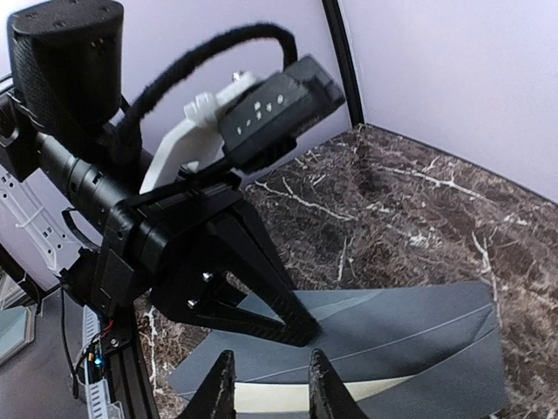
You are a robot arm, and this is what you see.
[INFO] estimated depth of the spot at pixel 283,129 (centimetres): 11
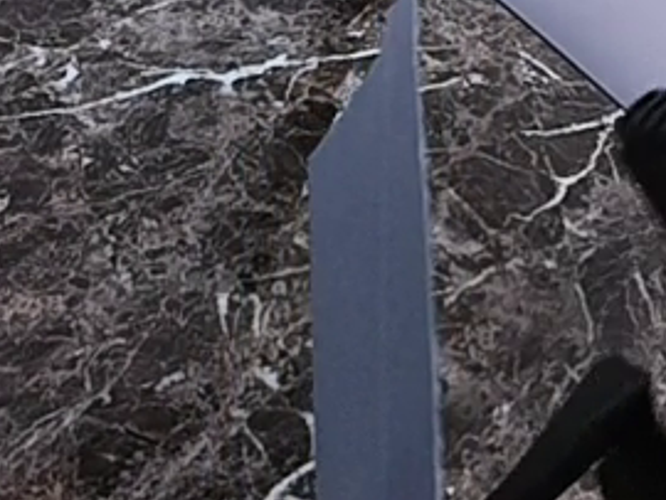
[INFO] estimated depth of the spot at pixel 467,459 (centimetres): 40
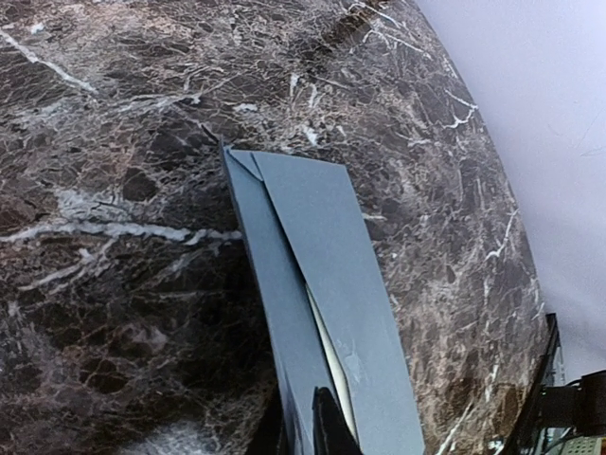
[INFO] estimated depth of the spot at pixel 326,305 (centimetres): 17
